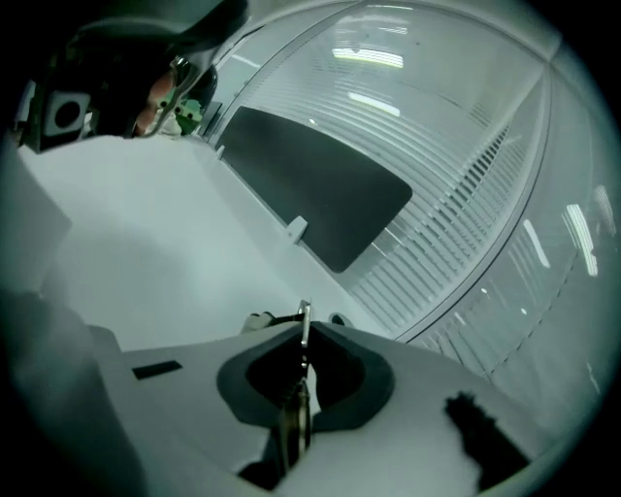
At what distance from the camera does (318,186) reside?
1.121 feet

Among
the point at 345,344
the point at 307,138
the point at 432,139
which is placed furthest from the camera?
the point at 307,138

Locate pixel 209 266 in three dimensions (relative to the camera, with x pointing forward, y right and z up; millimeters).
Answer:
(234, -187, -37)

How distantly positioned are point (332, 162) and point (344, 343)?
0.36 metres

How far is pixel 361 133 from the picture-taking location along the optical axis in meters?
0.31

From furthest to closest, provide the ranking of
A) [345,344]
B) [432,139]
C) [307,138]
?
1. [307,138]
2. [432,139]
3. [345,344]

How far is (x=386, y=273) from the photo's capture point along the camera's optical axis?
1.071ft

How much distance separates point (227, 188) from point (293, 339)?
498 mm

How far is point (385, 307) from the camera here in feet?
1.06

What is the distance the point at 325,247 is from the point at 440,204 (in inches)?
11.24

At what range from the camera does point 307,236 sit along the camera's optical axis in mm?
363

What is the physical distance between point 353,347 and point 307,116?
55.9 cm

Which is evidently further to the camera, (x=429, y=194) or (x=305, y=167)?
(x=305, y=167)

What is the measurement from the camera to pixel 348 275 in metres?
0.36

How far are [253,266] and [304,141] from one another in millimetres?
354

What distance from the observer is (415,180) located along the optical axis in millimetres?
278

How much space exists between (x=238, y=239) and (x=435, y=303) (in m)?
0.47

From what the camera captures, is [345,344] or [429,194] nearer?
[345,344]

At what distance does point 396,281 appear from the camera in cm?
31.6

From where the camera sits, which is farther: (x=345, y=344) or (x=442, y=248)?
(x=442, y=248)

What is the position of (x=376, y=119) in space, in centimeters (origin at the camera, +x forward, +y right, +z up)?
(29.1, 16.9, 32.8)

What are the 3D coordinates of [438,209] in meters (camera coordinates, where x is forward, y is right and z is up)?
(0.264, 0.284, 0.083)

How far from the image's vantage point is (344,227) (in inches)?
12.51
